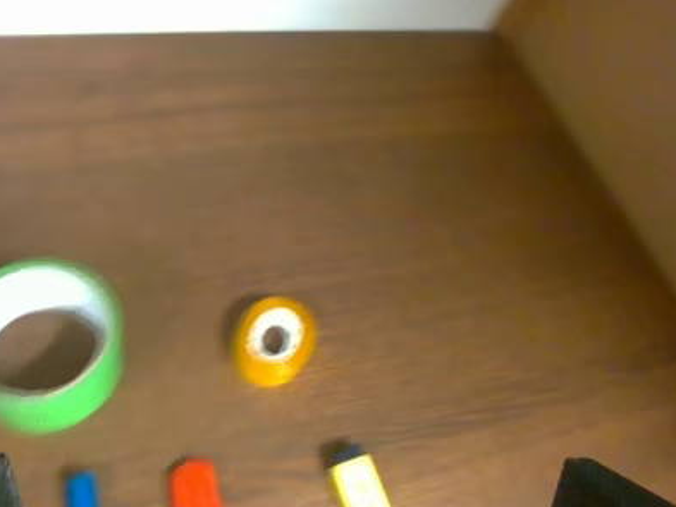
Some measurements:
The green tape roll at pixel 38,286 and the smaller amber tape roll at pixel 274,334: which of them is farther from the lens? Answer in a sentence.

Comparing the green tape roll at pixel 38,286 with the smaller amber tape roll at pixel 274,334, the object at greater depth is the smaller amber tape roll.

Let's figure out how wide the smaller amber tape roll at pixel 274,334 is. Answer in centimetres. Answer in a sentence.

To grasp the smaller amber tape roll at pixel 274,334, the gripper must open about 6.2 centimetres.

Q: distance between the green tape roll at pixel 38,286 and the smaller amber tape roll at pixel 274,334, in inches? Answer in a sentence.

The distance separating the green tape roll at pixel 38,286 and the smaller amber tape roll at pixel 274,334 is roughly 6.1 inches.

